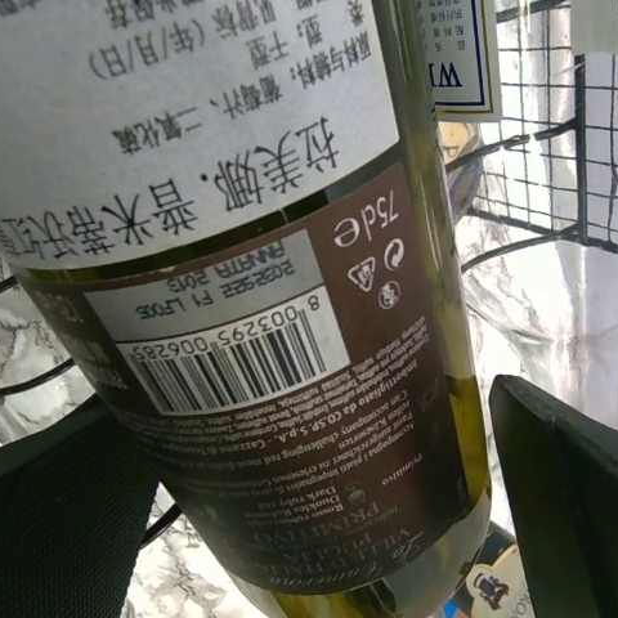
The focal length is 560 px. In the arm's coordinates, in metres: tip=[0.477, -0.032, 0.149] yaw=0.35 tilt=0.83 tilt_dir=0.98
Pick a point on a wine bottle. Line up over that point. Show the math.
Wine bottle: pixel (180, 144)
Going straight down, the gripper lands at: (330, 386)
Offset right in the image ≈ -0.055 m
Offset up in the image ≈ 0.071 m
Image right, in the arm's axes = (cos(yaw), sin(yaw)) = (cos(0.35), sin(0.35)) = (0.939, 0.343)
Image up, in the arm's axes = (-sin(yaw), cos(yaw)) = (-0.343, 0.939)
Move = offset right · image right + offset up · image up = -0.055 · (0.939, 0.343) + 0.071 · (-0.343, 0.939) = (-0.076, 0.048) m
New position = tip + move = (0.477, -0.032) + (-0.076, 0.048) = (0.401, 0.016) m
Length of the move = √((-0.076)² + 0.048²) = 0.090 m
Lined up already (within 0.02 m)? 0.090 ≥ 0.02, so no
